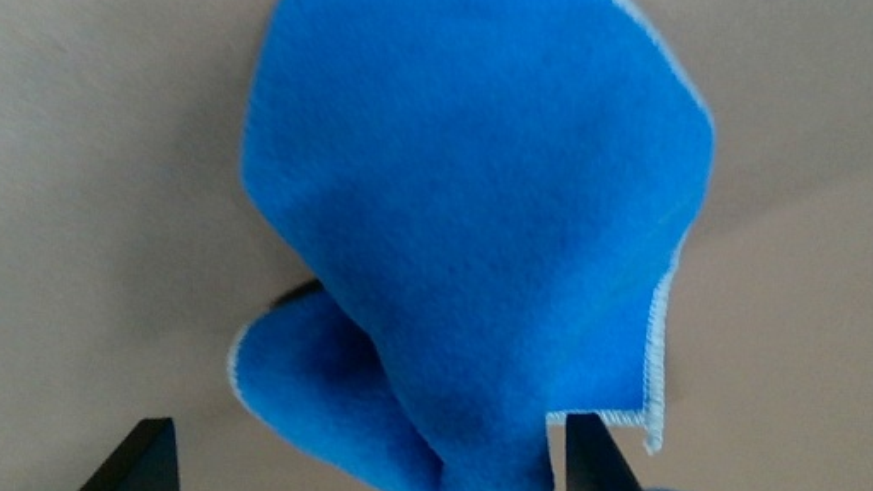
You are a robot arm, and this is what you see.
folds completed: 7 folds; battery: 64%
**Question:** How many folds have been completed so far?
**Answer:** 7 folds have been completed.

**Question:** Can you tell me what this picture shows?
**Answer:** A blue cloth with pale stitched edges lies bunched up on a plain beige-brown surface, with dark gripper tips at the bottom of the view.

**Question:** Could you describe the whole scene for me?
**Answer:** A soft blue cloth is spread out toward the top and gathered into folds toward the bottom, on a plain beige-brown surface. Two dark gripper fingers poke in from the bottom edge, and the one on the right is right by the cloth.

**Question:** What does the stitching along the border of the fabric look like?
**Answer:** It is a pale, closely spaced overlock-style stitch running along the edge.

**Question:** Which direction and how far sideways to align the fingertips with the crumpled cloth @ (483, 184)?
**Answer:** To be in line with the crumpled cloth @ (483, 184), the fingertips should slide 0.026m right.

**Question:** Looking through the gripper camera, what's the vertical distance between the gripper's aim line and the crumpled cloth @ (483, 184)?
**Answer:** The TCP, moving up or down in the tool frame to center on the crumpled cloth @ (483, 184), needs to go 0.060m up.

